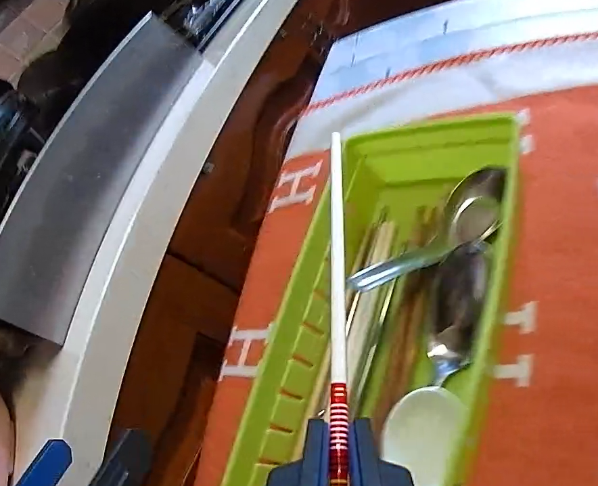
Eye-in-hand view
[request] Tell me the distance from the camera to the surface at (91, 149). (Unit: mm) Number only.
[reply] 338
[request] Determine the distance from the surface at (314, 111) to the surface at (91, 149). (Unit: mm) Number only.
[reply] 219
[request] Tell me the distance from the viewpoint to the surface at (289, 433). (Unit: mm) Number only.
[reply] 219
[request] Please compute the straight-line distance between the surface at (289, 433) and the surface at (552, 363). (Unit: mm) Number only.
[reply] 149
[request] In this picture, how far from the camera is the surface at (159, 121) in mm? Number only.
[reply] 399
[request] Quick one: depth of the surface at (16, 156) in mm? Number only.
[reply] 391
